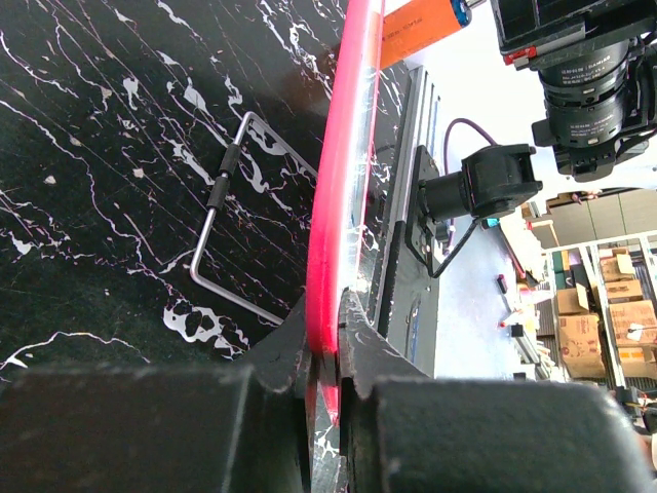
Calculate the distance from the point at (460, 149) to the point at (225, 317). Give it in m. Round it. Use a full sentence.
Going straight from the point at (460, 149) to the point at (225, 317) covers 0.69 metres.
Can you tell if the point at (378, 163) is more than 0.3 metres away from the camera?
yep
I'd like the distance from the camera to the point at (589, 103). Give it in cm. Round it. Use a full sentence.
In camera coordinates, the point at (589, 103) has a depth of 30 centimetres.
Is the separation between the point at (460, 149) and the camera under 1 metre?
yep
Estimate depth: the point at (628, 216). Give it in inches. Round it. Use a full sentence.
The depth of the point at (628, 216) is 148 inches.
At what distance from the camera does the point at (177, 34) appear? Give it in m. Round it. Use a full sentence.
The distance from the camera to the point at (177, 34) is 0.28 metres.
